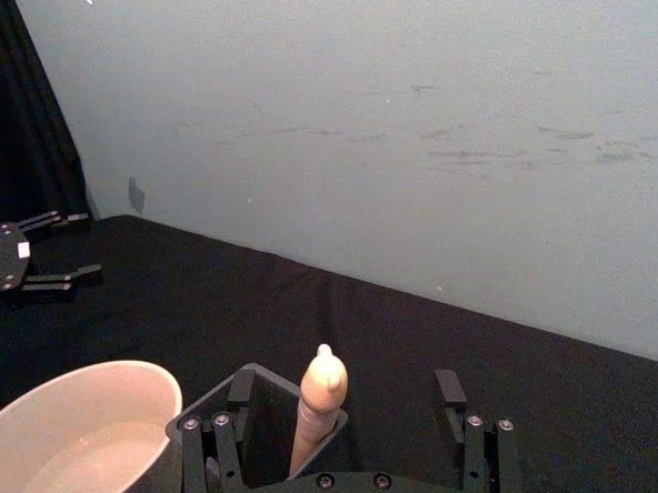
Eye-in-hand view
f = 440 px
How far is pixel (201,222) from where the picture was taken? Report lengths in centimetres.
Around 72.5 centimetres.
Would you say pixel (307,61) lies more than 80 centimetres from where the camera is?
Nope
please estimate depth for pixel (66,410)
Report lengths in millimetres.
The camera is 306 millimetres from pixel (66,410).
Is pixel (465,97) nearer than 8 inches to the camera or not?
Nope
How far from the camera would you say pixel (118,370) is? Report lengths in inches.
Somewhere near 12.3 inches.
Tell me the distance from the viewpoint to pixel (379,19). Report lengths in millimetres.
Approximately 396 millimetres.
